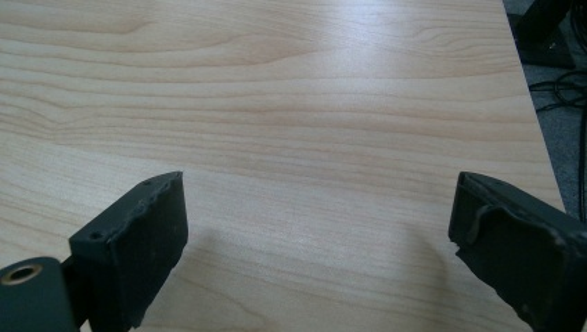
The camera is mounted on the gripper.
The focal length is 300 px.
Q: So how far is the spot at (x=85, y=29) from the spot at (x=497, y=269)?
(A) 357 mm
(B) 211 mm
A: (B)
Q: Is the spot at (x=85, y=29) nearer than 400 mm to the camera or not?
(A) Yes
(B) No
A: (A)
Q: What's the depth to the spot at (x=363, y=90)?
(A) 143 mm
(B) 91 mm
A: (A)
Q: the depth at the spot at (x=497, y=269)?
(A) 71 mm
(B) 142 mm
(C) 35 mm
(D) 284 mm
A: (A)
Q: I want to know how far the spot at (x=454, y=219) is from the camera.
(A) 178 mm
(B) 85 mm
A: (B)
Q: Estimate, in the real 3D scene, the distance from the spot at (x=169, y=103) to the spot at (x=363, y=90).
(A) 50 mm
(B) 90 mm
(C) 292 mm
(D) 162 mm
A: (B)
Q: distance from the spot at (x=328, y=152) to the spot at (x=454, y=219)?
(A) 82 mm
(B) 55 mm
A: (B)
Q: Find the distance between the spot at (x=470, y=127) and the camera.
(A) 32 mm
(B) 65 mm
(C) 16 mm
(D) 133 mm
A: (D)
